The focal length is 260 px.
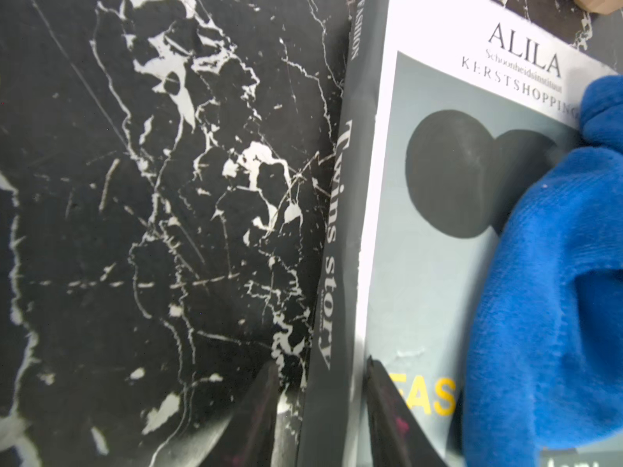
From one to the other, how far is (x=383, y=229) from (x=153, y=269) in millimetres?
88

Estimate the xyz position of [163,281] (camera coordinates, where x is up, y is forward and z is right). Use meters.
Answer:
(-0.017, 0.103, -0.056)

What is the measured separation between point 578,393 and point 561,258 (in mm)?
52

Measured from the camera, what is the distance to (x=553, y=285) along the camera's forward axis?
0.362 feet

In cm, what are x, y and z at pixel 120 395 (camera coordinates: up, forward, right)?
(-5.4, 9.7, -6.8)

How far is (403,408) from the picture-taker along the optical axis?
7.2 cm

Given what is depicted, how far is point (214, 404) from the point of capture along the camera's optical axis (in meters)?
0.11

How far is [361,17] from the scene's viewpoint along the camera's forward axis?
10.8 cm

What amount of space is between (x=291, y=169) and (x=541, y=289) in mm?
119

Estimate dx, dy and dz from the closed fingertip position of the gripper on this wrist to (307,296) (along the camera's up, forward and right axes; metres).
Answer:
(0.022, 0.023, -0.007)

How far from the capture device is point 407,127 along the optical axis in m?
0.10

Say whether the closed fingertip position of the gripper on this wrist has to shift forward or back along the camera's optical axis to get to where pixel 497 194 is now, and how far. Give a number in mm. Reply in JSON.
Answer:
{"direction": "forward", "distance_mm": 19}

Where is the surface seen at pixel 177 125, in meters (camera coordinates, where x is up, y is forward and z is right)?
(0.041, 0.108, -0.054)

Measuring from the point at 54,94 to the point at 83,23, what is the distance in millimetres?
28

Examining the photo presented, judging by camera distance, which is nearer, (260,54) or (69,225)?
(69,225)

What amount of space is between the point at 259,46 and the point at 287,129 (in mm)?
38

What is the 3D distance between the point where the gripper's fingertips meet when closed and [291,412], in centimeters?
3.3

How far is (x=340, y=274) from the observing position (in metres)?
0.09

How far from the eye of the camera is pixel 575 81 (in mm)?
133

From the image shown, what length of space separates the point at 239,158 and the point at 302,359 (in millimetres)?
87

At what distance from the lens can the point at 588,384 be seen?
0.10 m

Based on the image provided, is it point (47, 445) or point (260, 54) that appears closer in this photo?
point (47, 445)

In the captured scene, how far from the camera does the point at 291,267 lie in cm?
11.8

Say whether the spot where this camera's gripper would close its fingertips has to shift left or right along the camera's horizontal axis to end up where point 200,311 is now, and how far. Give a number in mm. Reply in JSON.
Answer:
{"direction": "left", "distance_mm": 49}
